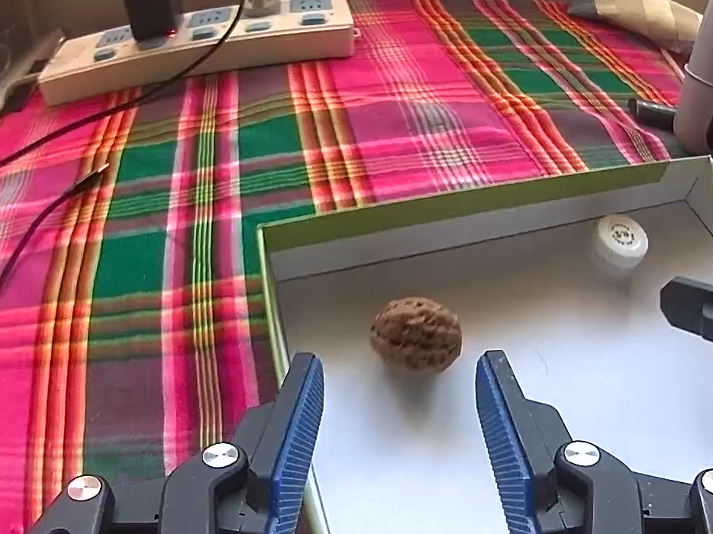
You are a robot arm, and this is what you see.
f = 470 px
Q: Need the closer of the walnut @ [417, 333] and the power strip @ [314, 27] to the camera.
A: The walnut, it seems.
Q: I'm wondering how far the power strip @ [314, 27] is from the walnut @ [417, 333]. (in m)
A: Close to 0.252 meters.
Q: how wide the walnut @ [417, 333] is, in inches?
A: Around 1.2 inches across.
